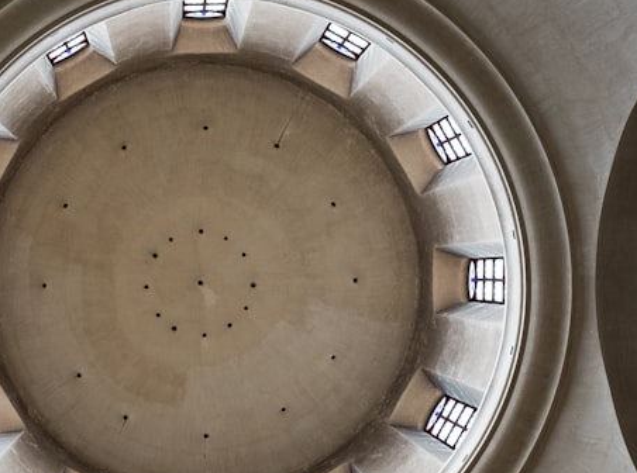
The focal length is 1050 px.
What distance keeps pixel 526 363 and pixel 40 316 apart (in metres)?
8.60

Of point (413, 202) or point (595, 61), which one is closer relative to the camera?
point (595, 61)

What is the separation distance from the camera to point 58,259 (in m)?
17.2

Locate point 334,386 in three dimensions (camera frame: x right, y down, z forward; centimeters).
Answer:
(27, 253, 1762)

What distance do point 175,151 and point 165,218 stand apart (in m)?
1.14

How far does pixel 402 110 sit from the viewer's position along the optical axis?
54.9 ft

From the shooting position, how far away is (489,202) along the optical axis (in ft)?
48.8

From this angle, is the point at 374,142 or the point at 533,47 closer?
the point at 533,47

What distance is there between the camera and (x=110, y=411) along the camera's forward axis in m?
17.3

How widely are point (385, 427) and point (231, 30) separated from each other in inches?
268

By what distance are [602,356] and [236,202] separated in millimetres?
8022

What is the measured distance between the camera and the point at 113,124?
17.2 metres

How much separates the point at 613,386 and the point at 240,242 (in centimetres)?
803

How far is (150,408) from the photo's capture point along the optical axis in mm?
17450

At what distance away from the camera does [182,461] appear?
17.1 m

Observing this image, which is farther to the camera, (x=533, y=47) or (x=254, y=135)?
(x=254, y=135)

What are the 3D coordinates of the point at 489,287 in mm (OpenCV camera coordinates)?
(2499, 773, 15708)

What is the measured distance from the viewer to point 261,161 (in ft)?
58.4

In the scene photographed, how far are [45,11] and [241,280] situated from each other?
296 inches

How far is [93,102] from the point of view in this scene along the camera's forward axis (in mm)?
17206

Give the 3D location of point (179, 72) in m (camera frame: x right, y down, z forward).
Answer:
(-2.28, -2.67, 17.36)
